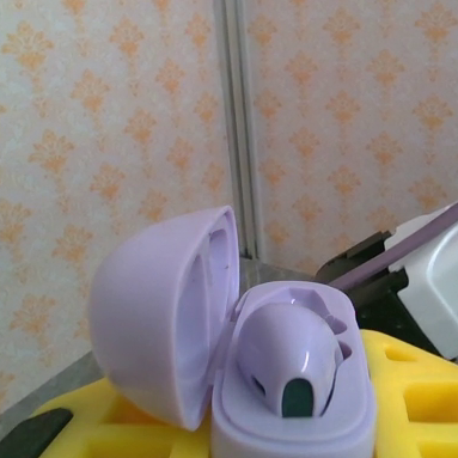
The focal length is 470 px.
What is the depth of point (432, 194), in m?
0.719
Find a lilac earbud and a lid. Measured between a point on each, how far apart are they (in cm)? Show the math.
Lilac earbud: at (288, 350), depth ≈ 5.5 cm
Lid: at (166, 288), depth ≈ 5.3 cm
Gap across the image ≈ 1.6 cm
Depth gap = 5.5 − 5.3 = 0.2 cm
Total distance = √(gap across the image² + depth gap²) = √(1.6² + 0.2²) = 1.6 cm
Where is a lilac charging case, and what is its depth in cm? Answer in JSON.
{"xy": [166, 315], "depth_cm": 5.2}
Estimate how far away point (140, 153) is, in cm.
68.9
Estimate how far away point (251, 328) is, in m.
0.061
